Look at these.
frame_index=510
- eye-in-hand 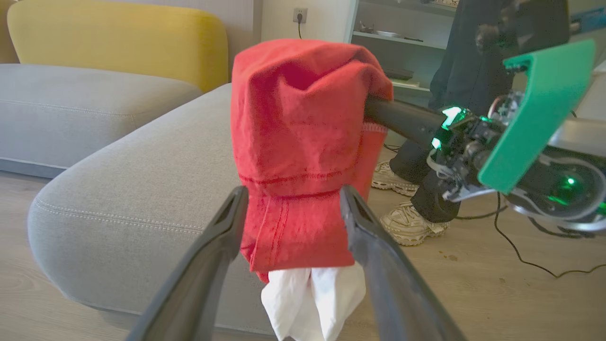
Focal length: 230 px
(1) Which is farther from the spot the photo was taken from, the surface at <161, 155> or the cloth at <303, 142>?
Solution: surface at <161, 155>
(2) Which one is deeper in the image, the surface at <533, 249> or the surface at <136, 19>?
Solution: surface at <136, 19>
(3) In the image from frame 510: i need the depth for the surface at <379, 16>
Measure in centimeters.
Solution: 132.1
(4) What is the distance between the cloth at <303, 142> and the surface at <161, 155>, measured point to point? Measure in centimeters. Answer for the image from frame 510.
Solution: 40.9
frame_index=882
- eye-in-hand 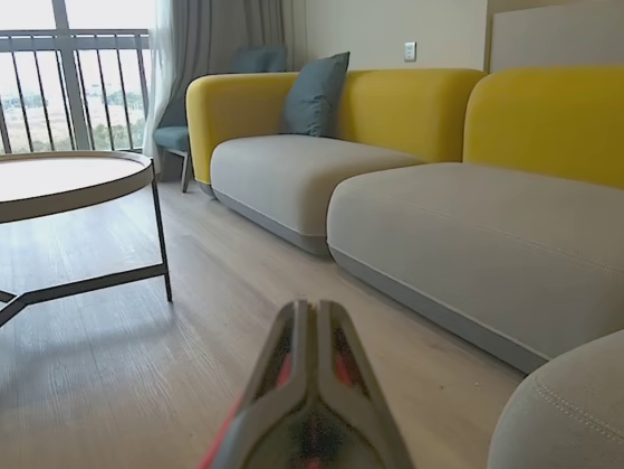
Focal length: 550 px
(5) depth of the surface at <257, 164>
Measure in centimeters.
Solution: 225.7
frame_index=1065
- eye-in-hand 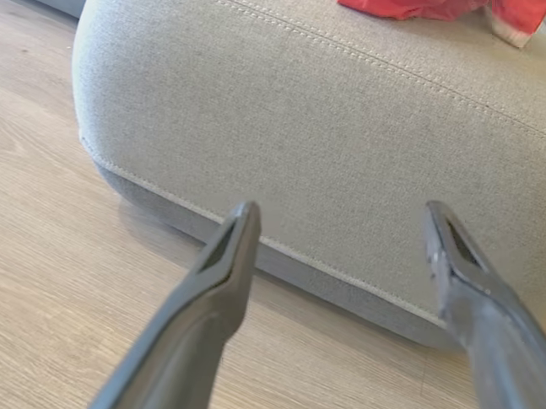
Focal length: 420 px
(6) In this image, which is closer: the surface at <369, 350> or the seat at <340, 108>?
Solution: seat at <340, 108>
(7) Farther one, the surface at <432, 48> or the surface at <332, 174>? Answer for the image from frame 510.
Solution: surface at <432, 48>
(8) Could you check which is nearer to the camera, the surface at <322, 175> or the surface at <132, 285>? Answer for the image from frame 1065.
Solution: surface at <322, 175>
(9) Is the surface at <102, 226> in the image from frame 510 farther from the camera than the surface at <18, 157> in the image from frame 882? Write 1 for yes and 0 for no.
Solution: 0
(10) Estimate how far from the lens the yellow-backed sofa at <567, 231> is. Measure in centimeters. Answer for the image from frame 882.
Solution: 108.2
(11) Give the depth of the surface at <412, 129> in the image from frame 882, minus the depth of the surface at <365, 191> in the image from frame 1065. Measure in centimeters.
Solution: 179.3
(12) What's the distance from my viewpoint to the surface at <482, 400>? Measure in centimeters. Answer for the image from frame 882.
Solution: 113.3
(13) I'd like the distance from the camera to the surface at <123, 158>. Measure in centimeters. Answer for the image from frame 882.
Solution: 154.4
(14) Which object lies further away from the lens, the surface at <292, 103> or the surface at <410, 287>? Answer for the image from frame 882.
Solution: surface at <292, 103>
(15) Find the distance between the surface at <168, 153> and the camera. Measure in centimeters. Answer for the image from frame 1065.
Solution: 44.4
